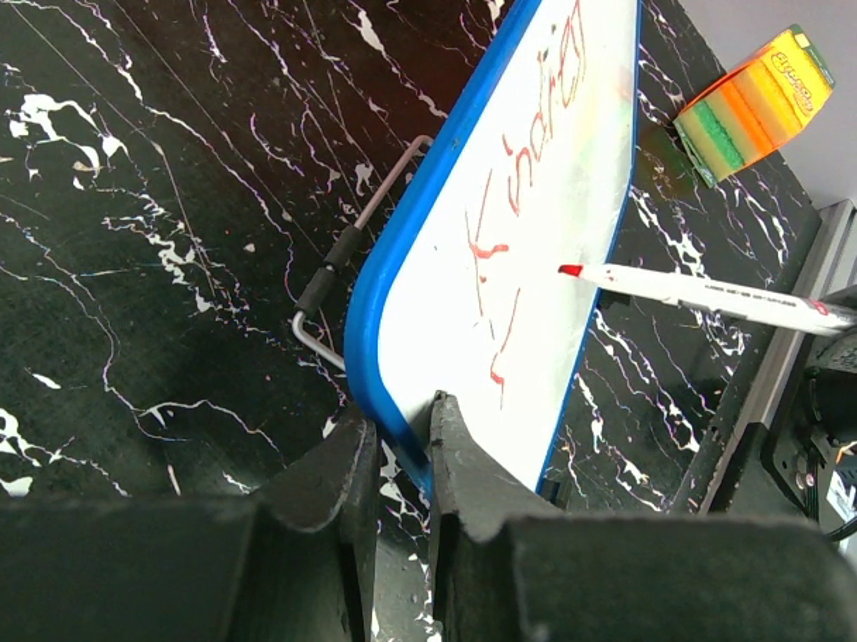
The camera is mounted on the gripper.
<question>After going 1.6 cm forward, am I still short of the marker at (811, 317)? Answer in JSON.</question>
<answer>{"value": true}</answer>
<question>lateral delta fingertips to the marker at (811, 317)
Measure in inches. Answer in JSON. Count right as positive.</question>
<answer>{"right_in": 5.1}</answer>
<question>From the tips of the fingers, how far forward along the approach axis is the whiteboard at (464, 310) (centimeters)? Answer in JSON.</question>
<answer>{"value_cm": 2.0}</answer>
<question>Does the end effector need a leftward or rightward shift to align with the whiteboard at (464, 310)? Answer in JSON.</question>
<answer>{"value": "right"}</answer>
